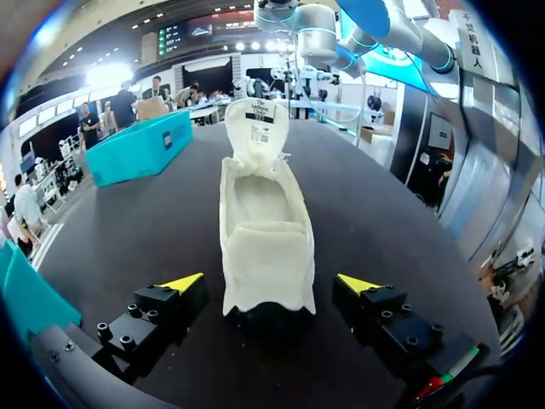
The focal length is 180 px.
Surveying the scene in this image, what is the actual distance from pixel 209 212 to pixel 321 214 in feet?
0.609

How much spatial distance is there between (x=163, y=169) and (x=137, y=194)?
0.419ft

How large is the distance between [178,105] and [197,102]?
463 millimetres

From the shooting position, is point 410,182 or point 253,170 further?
point 410,182

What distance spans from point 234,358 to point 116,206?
415 mm

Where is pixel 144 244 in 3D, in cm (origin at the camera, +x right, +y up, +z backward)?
(-20.2, -5.6, -23.2)

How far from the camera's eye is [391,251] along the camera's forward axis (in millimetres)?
215

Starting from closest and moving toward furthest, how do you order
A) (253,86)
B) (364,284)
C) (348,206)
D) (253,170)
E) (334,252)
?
(364,284), (253,170), (334,252), (348,206), (253,86)

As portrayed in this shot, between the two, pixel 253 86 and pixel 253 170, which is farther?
pixel 253 86

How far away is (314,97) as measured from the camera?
9.363 feet

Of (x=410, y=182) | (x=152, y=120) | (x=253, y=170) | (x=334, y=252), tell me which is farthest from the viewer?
(x=410, y=182)

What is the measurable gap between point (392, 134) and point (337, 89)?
10.697 feet

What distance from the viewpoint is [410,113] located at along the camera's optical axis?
1.233 meters

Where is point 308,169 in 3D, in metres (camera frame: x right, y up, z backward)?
(0.091, 0.096, -0.421)

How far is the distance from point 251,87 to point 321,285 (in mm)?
5218

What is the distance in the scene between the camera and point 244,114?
183mm

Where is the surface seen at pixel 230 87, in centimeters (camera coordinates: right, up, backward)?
(-141.9, 425.0, -515.6)

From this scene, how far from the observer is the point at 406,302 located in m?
0.150

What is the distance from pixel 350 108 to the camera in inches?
76.58

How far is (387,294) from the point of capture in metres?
0.061

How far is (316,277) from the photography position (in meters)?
0.195

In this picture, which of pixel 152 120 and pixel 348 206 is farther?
pixel 152 120

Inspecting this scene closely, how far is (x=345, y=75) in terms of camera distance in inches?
130.51
